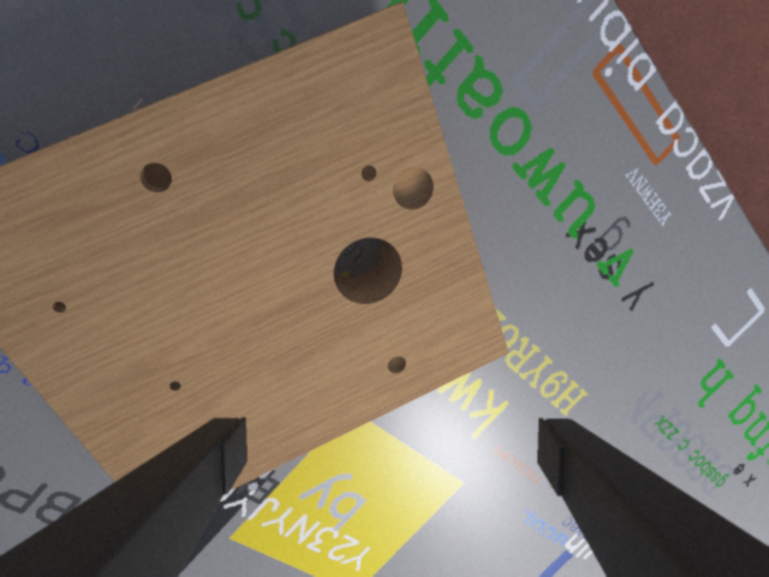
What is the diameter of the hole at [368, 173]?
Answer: Roughly 0.6 cm
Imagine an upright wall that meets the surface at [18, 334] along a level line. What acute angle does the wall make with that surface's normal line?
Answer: Roughly 0°
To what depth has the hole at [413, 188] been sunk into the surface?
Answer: Roughly 0.6 cm
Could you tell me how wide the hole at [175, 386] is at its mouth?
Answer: Roughly 0.5 cm
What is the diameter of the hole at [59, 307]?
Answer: Roughly 0.5 cm
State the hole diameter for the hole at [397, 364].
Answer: Roughly 0.9 cm
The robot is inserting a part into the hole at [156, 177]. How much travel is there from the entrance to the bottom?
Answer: Roughly 0.9 cm
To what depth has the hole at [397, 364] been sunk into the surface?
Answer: Roughly 0.4 cm
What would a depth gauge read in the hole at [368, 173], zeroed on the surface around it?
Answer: Roughly 0.4 cm
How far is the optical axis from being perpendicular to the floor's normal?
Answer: Roughly 63°
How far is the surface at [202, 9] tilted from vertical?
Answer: Roughly 90°
